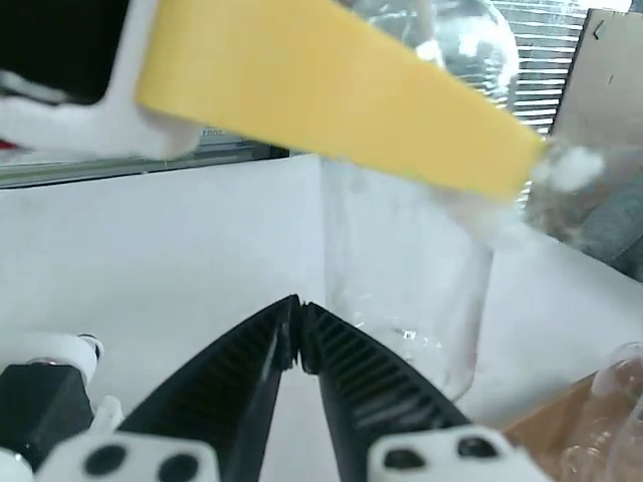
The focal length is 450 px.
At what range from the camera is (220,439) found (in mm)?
81

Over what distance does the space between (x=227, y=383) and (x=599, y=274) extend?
0.51 m

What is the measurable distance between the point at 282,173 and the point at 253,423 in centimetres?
56.3

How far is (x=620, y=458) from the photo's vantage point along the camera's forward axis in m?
0.28

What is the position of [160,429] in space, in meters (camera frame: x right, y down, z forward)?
(-0.031, 0.034, 0.083)

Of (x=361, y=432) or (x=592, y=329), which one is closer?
(x=361, y=432)

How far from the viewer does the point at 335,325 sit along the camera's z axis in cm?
12.0

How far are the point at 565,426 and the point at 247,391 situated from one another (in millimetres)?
277

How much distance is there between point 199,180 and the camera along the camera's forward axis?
593mm

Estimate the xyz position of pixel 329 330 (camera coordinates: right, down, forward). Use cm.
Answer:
(0.0, 2.3, 11.8)

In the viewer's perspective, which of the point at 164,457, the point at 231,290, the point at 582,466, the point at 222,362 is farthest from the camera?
the point at 231,290

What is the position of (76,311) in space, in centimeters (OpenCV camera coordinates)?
(-19.7, 5.5, 35.4)

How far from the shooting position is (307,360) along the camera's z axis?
12.0cm

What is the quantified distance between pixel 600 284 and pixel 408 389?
468mm

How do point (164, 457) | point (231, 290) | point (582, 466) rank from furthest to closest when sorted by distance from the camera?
point (231, 290) → point (582, 466) → point (164, 457)

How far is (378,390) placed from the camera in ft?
0.32

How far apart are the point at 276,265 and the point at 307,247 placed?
49mm

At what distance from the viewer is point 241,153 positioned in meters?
0.76

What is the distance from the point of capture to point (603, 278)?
490mm

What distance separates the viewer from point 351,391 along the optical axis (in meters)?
0.10

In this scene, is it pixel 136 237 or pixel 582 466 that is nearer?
pixel 582 466

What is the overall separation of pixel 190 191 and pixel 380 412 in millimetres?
517

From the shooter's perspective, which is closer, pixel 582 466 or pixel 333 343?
pixel 333 343
